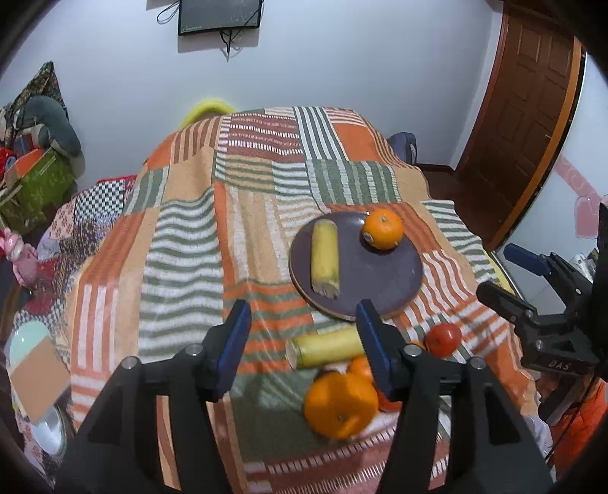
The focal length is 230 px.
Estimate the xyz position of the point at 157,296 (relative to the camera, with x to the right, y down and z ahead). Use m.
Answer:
(-0.194, 0.067, 0.256)

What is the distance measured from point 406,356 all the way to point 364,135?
2.107ft

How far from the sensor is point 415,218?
415 millimetres

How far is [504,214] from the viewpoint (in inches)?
55.30

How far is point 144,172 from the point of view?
417 millimetres

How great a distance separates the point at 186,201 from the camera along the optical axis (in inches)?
14.52

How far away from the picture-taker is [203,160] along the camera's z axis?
0.394 meters

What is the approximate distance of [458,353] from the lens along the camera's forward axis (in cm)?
22.8

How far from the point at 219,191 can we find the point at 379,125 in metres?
1.456

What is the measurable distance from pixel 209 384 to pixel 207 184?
0.364 meters

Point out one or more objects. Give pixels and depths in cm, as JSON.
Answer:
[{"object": "bed cover", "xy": [182, 243], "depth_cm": 31.8}, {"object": "plate", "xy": [380, 281], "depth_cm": 30.8}, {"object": "tomato", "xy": [442, 339], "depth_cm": 21.7}, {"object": "big orange", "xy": [339, 405], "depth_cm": 15.5}]

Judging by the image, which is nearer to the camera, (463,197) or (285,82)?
(285,82)

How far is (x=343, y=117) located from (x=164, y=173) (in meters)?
0.528

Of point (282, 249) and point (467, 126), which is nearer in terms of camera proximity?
point (282, 249)

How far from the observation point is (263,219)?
376mm

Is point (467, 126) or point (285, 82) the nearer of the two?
point (285, 82)

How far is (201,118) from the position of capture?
1029 mm

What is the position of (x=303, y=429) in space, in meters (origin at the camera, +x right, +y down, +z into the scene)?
(-0.002, 0.174, 0.169)
